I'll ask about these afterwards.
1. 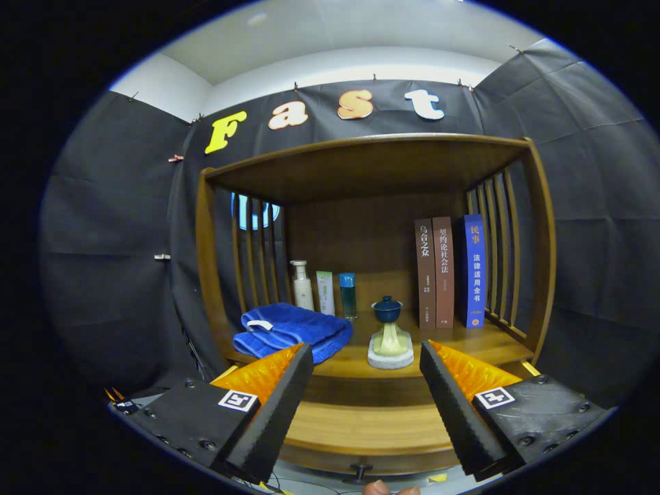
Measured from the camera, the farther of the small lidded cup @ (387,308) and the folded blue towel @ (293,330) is the small lidded cup.
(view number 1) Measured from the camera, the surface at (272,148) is 41.9 in away.
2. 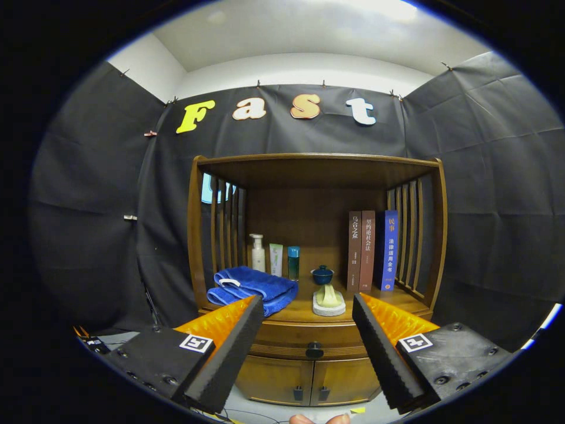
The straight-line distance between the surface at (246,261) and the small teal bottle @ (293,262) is 7.7 in.
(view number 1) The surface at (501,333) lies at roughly 12.1 in from the camera.
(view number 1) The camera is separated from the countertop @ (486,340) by 12.1 in.
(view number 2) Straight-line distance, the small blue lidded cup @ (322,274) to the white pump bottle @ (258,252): 8.5 in.
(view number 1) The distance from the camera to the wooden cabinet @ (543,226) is 8.0 in.
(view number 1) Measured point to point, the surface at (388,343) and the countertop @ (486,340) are 7.7 in apart.
